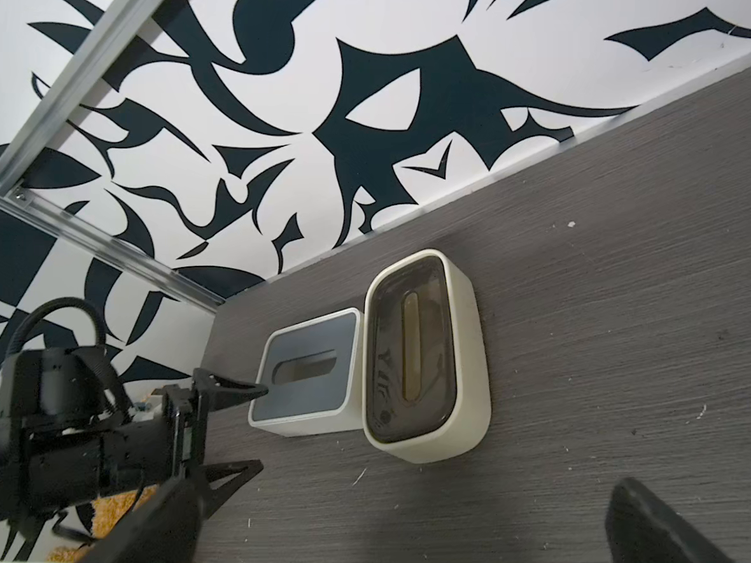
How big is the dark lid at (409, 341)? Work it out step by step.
Physical span ≈ 18.1 cm
Endpoints: (408, 265), (411, 437)
Apparent span = √((411 - 408)² + (437 - 265)²) = 172 px
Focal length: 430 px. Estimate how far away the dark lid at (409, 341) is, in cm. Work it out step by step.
Distance = focal length × physical span / apparent span = 430 × 18.1 / 172 = 45.3 cm
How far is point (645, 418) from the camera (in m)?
0.347
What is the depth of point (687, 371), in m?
0.345
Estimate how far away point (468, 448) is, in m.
0.405
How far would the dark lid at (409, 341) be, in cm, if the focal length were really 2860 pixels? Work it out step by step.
Distance = focal length × physical span / apparent span = 2860 × 18.1 / 172 = 301.0 cm
